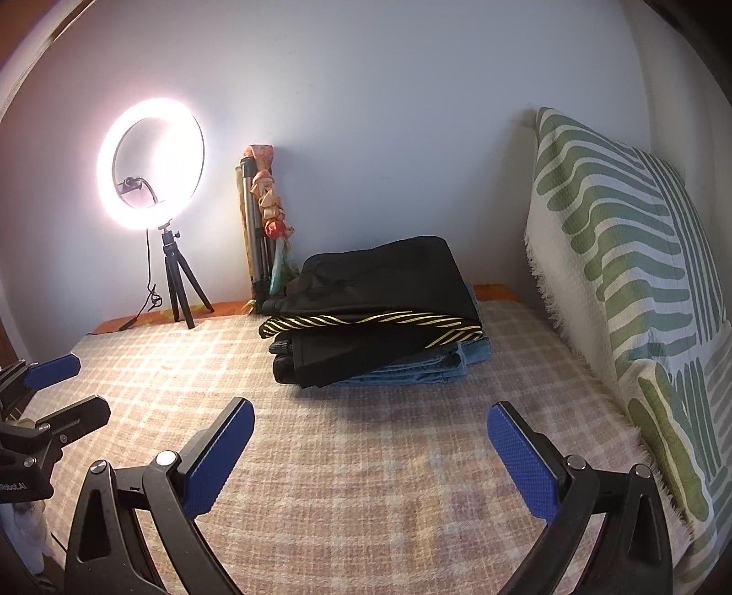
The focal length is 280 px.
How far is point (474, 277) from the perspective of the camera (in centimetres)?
59.8

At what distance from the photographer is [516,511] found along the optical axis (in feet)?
0.616

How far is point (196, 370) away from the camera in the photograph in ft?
1.310

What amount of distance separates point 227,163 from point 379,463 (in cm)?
57.0

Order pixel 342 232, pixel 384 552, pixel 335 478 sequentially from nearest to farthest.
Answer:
pixel 384 552
pixel 335 478
pixel 342 232

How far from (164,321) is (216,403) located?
0.359 meters

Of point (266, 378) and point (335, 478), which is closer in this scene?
point (335, 478)

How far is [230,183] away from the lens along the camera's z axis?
0.473 m

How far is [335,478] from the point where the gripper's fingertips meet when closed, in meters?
0.180

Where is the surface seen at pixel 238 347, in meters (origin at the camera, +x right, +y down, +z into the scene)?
(-0.221, 0.058, 0.447)

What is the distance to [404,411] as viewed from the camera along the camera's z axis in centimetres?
31.6

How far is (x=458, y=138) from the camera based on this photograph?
1.467ft

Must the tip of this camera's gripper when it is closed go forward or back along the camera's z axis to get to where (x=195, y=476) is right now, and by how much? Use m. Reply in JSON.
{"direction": "back", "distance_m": 0.066}

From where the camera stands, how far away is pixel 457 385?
1.123 feet

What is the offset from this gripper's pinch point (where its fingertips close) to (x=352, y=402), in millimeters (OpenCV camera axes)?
(-20, 72, 206)

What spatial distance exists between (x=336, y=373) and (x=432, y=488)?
160mm

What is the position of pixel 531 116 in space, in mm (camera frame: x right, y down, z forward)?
(342, -410, 402)

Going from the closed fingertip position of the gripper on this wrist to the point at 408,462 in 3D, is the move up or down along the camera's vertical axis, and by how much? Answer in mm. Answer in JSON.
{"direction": "down", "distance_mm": 115}

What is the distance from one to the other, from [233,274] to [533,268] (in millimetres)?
623

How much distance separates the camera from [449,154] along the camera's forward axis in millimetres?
466

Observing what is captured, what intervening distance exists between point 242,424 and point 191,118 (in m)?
0.522

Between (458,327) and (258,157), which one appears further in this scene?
(258,157)

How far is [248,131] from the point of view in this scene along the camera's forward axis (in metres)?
0.424

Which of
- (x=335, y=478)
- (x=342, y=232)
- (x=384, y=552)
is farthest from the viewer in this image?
(x=342, y=232)

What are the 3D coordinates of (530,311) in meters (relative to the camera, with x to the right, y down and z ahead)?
(0.318, -0.003, 0.484)

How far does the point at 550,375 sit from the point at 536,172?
0.363m

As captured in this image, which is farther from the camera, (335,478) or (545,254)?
(545,254)
